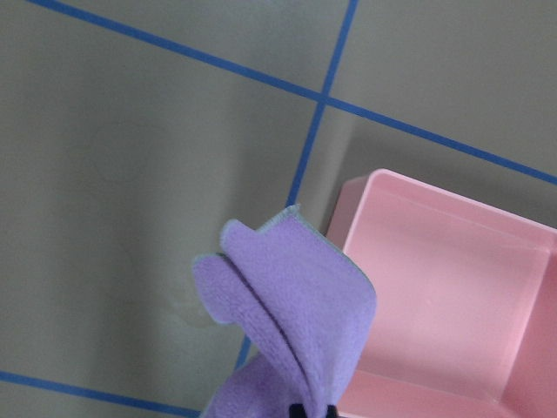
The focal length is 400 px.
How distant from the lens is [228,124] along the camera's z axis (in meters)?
0.450

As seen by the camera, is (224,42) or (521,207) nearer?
(224,42)

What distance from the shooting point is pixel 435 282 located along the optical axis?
1.651ft

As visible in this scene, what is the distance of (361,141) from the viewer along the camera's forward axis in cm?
47.6

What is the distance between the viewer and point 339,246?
0.393 metres

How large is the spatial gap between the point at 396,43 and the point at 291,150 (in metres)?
0.178

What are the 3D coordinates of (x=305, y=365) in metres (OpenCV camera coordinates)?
(0.011, 0.068, 0.175)

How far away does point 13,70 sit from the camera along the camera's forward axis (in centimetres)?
41.2

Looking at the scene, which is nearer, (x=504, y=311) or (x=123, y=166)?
(x=123, y=166)

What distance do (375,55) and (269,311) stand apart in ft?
1.233

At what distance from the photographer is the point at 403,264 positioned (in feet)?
1.620

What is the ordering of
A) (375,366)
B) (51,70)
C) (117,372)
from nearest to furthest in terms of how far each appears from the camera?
(51,70) → (117,372) → (375,366)

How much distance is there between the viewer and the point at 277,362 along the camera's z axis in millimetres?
180

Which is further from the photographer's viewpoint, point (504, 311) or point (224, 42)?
point (504, 311)

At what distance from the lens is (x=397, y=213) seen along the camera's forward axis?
0.487 m

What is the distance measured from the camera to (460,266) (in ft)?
1.666

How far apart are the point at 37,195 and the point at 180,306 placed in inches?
7.60

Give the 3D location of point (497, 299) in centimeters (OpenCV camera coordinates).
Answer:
(28.1, 11.8, 51.8)

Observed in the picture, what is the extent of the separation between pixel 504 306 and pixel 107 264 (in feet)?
1.610

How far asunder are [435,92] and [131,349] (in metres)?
0.465

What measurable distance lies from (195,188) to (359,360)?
28.9cm

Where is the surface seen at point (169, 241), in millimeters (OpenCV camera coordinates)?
(-123, 38, 450)

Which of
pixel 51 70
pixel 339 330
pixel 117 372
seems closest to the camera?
pixel 339 330
